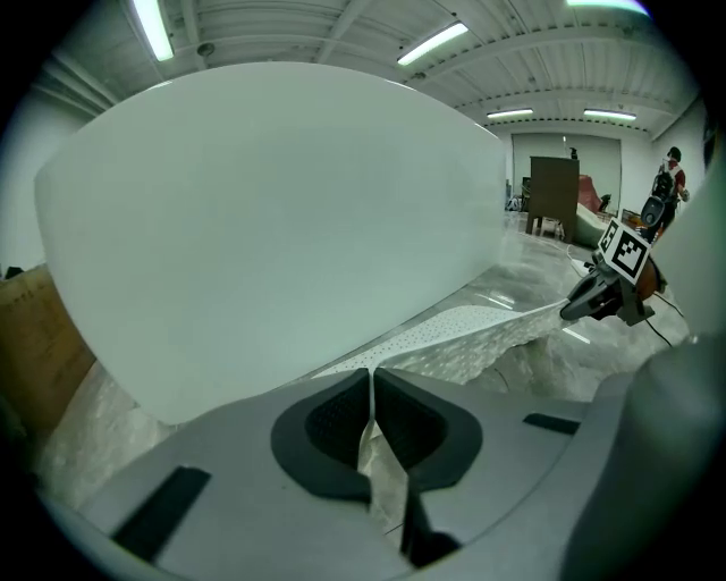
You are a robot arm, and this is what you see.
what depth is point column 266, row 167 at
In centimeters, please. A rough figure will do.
19 cm.
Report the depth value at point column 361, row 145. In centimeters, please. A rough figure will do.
24 cm.
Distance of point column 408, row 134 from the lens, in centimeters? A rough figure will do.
27 cm.
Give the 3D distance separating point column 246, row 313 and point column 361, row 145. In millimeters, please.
336 mm.
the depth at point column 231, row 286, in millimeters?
216 mm.
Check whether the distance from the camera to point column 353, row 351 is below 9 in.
No.
